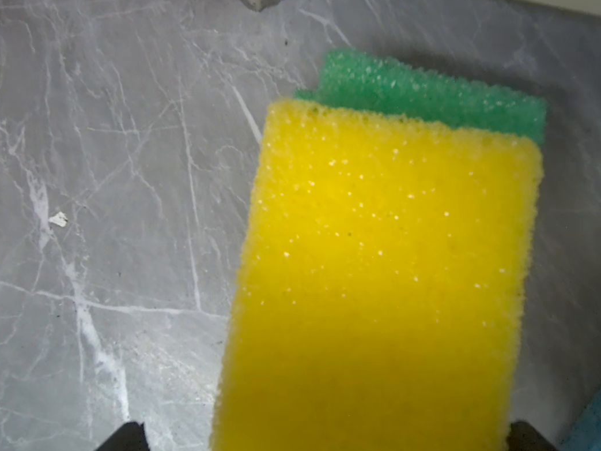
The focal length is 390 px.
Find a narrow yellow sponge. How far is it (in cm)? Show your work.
Pixel: (357, 442)
Edge pixels: (229, 336), (511, 377)
Apparent size = sqrt((511 - 229)**2 + (377 - 336)**2) = 285 px
Real size ~ 6.6 cm
Distance = focal length * real size / apparent size = 390 * 6.6 / 285 = 9.0 cm
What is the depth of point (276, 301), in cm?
9.2
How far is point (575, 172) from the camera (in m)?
0.152
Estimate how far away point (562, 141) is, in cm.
15.3
